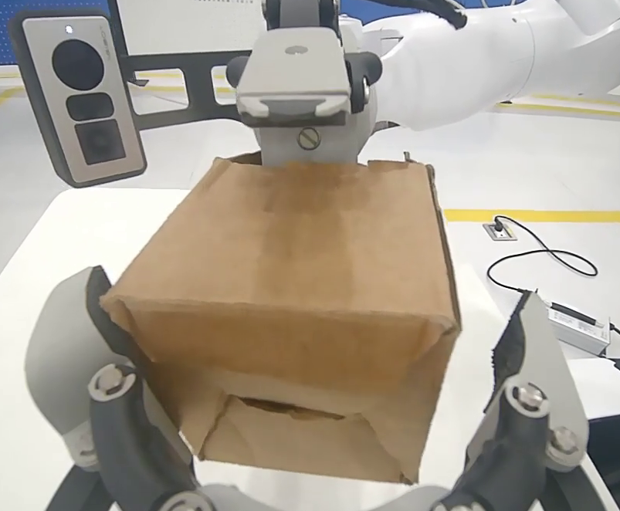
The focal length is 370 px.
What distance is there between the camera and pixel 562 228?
5.441 feet

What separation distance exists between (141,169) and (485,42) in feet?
0.887

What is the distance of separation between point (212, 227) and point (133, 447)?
2.28 inches

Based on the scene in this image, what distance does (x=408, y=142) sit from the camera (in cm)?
236.0

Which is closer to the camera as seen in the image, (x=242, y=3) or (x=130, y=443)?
(x=130, y=443)

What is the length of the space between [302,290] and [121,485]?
4.9 cm

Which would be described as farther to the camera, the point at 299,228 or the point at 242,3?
the point at 242,3

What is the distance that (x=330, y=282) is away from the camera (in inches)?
3.33

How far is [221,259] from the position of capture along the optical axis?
94 millimetres

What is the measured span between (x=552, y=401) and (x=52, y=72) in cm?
19.2

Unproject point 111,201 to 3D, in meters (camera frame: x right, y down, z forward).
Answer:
(-0.292, -0.080, 0.556)

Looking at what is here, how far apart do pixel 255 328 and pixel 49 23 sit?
0.138m

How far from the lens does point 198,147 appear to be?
81.82 inches

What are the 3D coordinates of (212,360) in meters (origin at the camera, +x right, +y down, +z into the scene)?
(-0.024, 0.026, 0.091)

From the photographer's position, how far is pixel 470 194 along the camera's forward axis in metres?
1.871

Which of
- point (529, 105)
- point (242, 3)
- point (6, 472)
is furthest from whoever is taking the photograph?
point (529, 105)

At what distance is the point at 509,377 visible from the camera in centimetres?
8.0

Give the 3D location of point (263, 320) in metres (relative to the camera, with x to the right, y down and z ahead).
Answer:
(-0.010, 0.014, 0.081)

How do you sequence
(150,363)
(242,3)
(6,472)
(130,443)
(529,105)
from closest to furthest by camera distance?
1. (130,443)
2. (150,363)
3. (6,472)
4. (242,3)
5. (529,105)

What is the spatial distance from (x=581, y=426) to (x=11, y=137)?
8.872ft

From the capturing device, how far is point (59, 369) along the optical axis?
78 mm

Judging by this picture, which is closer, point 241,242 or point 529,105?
point 241,242

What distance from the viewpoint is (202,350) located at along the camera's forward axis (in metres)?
0.089
